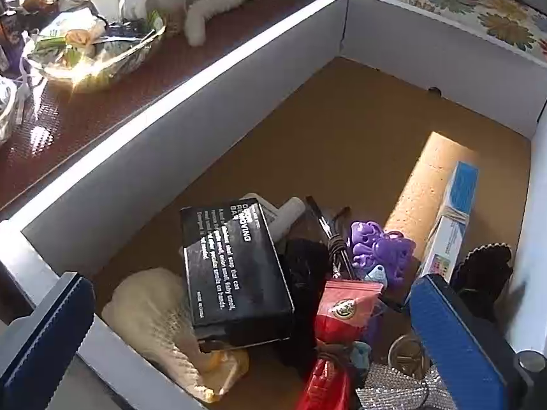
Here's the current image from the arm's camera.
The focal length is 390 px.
If the gripper picked up the rhinestone bow, would it bring it closer to the camera or farther from the camera to place it at the purple plastic toy? -> farther
From where the camera sits, is the rhinestone bow farther or closer than the large white-walled box at pixel column 155, row 132? -> closer
To get to the large white-walled box at pixel column 155, row 132 in this view, which way must the purple plastic toy slide, left or right? -> left
Seen from the wrist camera, is moving the rhinestone bow toward the black printed box at pixel column 235, row 273 a move to the right or to the left? -> left
